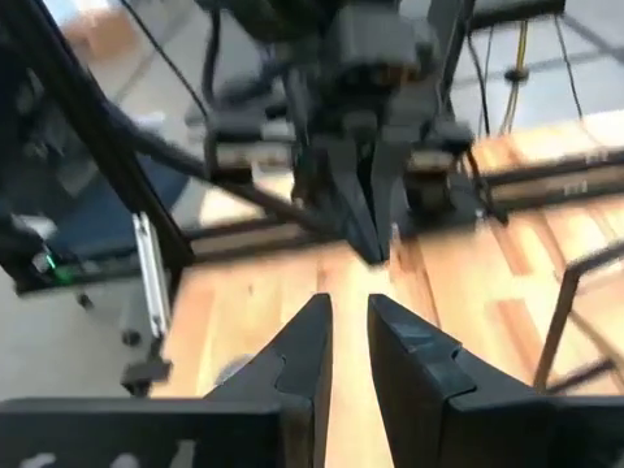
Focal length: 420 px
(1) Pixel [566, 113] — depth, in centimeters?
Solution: 207.5
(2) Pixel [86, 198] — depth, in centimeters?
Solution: 160.3
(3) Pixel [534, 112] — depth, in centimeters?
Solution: 214.1
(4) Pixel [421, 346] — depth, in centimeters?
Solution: 7.5
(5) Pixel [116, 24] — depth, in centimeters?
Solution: 413.4
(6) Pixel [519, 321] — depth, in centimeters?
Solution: 43.9
